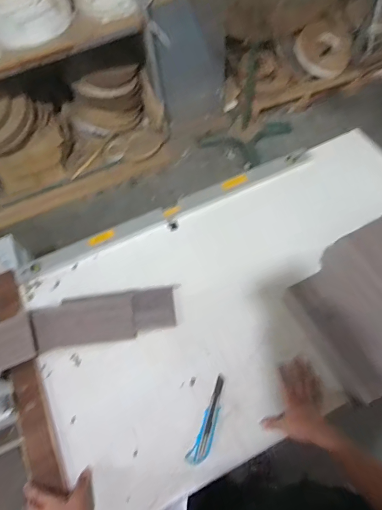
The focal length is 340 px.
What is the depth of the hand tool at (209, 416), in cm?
77.2
